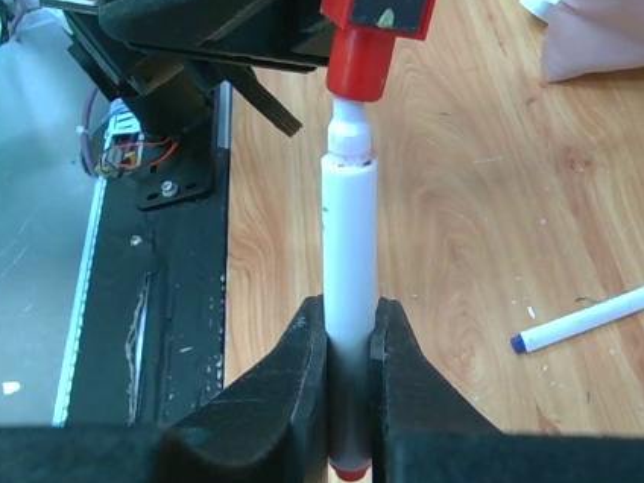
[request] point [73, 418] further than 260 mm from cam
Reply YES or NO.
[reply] YES
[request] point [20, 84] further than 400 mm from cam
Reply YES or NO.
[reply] YES
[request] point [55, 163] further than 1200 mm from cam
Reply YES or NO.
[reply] NO
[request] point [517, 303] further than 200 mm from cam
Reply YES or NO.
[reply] YES
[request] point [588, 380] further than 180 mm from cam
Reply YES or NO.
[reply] YES
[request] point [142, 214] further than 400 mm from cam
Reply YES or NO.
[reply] YES
